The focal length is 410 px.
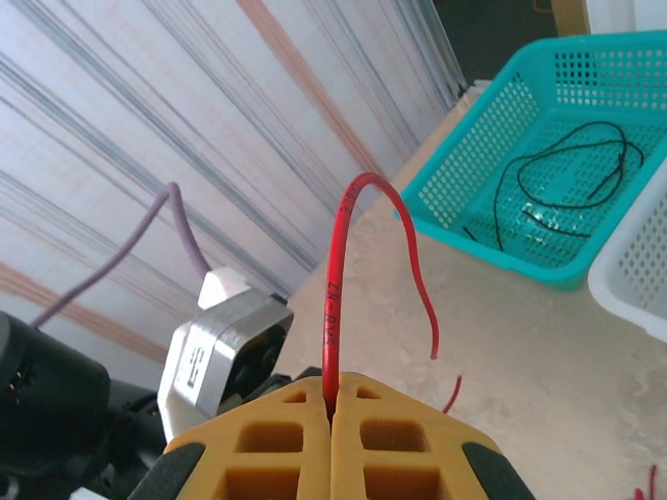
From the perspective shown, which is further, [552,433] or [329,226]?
[329,226]

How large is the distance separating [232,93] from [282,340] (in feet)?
1.78

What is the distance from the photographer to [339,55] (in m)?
0.71

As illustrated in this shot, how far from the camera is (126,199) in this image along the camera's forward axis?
0.61 m

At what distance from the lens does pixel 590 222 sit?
0.51m

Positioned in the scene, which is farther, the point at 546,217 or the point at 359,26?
the point at 359,26

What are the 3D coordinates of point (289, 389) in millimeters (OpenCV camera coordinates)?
(-8, 29, 83)

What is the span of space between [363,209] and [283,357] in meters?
0.34

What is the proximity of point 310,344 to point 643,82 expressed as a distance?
1.942 feet

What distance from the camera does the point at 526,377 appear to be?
0.45m

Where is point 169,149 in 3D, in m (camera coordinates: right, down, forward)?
(-0.243, -0.148, 0.616)

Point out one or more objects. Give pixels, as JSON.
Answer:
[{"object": "thin red wire", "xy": [330, 282]}]

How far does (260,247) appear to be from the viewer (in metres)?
0.76

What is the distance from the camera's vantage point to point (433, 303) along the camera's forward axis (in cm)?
57.8

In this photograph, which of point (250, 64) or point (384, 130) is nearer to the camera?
point (250, 64)

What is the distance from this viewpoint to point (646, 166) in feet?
1.32

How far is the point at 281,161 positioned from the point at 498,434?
20.68 inches

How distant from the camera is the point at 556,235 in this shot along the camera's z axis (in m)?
0.53
